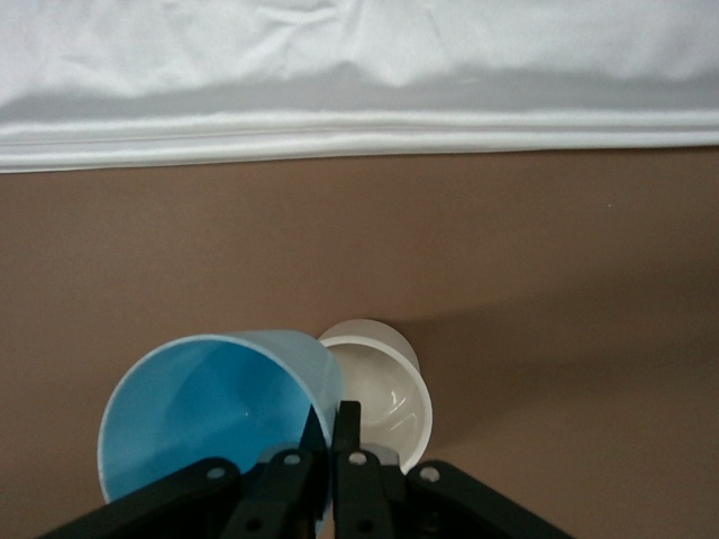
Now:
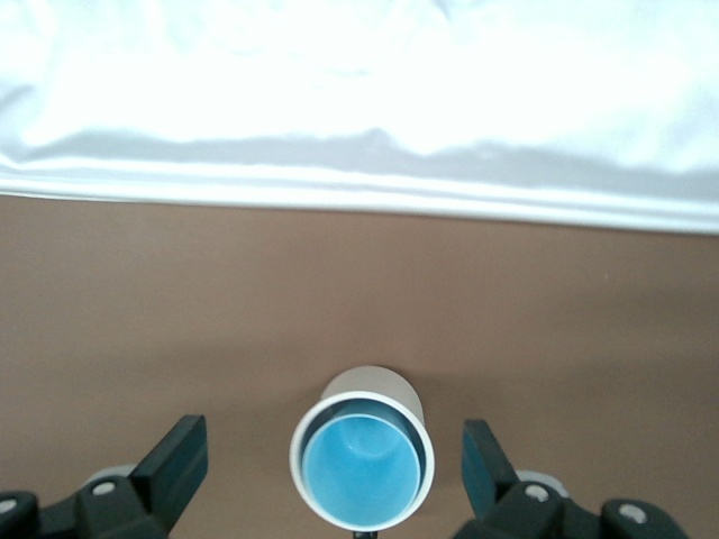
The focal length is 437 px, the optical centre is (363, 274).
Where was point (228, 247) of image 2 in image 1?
[194, 208]
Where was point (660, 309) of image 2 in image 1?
[670, 234]
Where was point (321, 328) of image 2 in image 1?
[303, 287]
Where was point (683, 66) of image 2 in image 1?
out of view
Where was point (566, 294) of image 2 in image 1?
[567, 227]
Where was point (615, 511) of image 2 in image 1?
on the gripper
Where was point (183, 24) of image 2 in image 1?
out of view
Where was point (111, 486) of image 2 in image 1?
on the gripper
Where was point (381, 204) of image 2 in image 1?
[356, 145]
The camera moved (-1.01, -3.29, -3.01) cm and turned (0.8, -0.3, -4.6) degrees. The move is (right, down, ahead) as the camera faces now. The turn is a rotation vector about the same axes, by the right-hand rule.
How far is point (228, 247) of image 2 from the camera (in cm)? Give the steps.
In image 1: (194, 208)
Lens distortion: small
Corrected for the turn = (194, 208) rotated by (-0.8, 0.3, 4.6) degrees = (203, 201)
Disparity in y = 201 - 247 = -46 px
Pixels from centre = 201 - 274 = -73 px
Depth = (focal length * move down - pixels from centre * move ahead) / disparity = (437 * (-3.29) - (-73) * (-3.01)) / (-46) = (-1437.73 - 219.73) / (-46) = -1657.46 / (-46) = 36.0 cm
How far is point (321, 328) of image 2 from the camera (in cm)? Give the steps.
In image 1: (303, 287)
Lens distortion: small
Corrected for the turn = (303, 287) rotated by (-0.8, 0.3, 4.6) degrees = (304, 288)
Disparity in y = 288 - 328 = -40 px
Pixels from centre = 288 - 274 = 14 px
Depth = (focal length * move down - pixels from centre * move ahead) / disparity = (437 * (-3.29) - 14 * (-3.01)) / (-40) = (-1437.73 - (-42.14)) / (-40) = -1395.59 / (-40) = 34.9 cm
